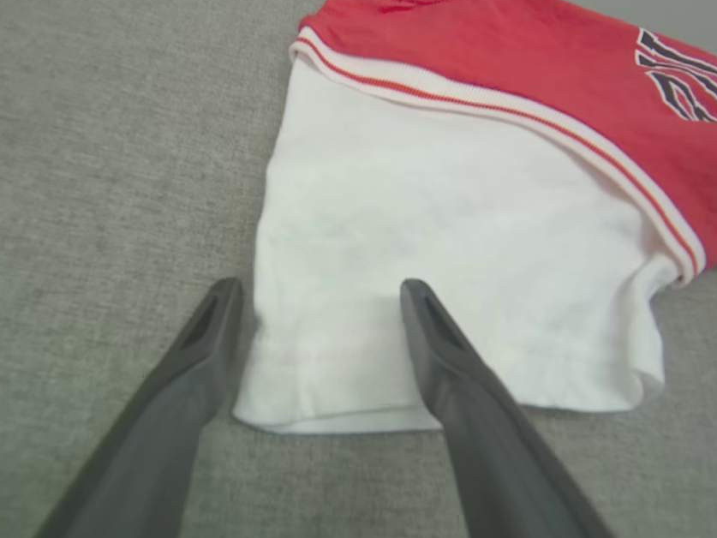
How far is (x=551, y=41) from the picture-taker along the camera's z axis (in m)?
0.187

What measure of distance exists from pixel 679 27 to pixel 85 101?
0.885m

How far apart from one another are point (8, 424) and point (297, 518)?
6.2 centimetres

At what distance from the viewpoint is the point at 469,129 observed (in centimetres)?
14.4

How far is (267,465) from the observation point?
91 mm

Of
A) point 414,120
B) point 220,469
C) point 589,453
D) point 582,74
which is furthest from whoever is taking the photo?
point 582,74

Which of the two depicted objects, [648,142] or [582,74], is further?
[582,74]

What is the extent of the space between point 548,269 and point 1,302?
0.143 meters

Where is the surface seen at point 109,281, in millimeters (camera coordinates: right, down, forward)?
(-60, 3, 97)

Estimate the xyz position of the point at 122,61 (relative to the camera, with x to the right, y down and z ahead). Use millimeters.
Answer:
(-79, -70, 134)

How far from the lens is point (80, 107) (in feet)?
0.390

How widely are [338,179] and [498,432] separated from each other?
0.081 meters

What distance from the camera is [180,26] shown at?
0.153m

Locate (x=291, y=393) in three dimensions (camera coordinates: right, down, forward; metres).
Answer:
(-0.016, 0.029, 0.097)

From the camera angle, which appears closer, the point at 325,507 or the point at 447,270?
the point at 325,507

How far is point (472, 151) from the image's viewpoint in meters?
0.139

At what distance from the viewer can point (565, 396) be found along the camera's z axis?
117mm

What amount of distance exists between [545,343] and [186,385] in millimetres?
96

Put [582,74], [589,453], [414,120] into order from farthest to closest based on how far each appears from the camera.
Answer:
[582,74] → [414,120] → [589,453]

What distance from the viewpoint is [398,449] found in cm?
10.1

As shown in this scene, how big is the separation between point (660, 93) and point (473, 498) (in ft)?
0.627

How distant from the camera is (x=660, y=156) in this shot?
0.493 ft

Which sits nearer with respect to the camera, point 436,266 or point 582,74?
point 436,266
